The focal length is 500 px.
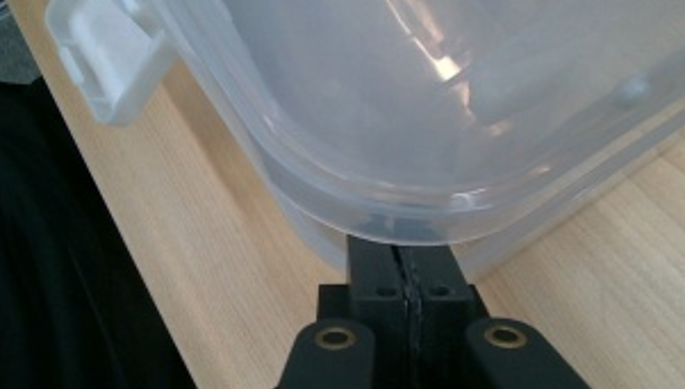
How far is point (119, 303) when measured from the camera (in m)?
0.269

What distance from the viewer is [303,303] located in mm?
222

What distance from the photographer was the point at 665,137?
0.223 m

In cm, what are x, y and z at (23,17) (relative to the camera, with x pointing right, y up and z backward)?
(-19.6, 10.9, -31.1)

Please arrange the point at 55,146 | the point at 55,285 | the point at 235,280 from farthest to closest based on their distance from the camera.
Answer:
the point at 55,146 → the point at 55,285 → the point at 235,280

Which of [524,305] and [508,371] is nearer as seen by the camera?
[508,371]

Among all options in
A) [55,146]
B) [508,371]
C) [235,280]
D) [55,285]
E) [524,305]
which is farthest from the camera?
[55,146]

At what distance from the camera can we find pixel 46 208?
276 millimetres

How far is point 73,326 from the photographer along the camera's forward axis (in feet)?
0.817

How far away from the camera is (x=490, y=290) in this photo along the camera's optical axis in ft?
0.697

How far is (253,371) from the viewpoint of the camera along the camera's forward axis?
8.51 inches

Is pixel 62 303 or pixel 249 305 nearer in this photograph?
pixel 249 305

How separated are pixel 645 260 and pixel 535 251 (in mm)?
45

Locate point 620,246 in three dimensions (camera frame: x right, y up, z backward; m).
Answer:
(0.120, -0.023, -0.210)

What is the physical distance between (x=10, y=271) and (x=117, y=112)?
4.81 inches

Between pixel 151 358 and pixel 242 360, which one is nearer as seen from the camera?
pixel 242 360

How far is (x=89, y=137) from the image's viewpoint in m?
0.272

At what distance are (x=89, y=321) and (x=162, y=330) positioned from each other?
0.037 meters

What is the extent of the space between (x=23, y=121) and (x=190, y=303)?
0.199m

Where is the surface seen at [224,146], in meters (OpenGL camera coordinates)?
(-0.061, 0.024, -0.257)

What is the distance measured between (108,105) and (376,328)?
163 millimetres

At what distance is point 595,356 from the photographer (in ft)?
0.647

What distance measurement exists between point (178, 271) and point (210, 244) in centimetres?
2.0
